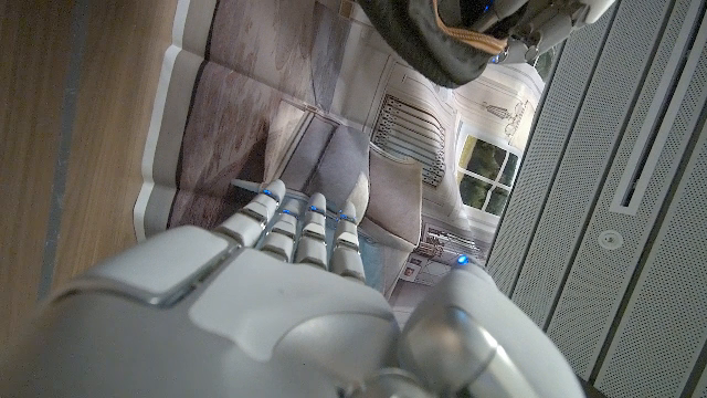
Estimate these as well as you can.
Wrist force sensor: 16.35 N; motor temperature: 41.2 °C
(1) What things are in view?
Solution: A white robot hand, part of another robot hand with a dark fabric item, a printed backdrop of a room, a wood-look surface and a grey perforated panel are in view.
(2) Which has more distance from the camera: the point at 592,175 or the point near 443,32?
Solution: the point at 592,175
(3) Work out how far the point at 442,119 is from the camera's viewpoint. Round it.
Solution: 57 cm
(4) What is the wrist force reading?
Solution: The wrist force sensor reads 16.35 N.
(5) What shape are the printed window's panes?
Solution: Roughly rectangular
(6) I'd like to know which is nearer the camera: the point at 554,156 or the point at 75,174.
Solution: the point at 75,174
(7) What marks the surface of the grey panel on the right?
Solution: It is covered in a pattern of tiny holes.
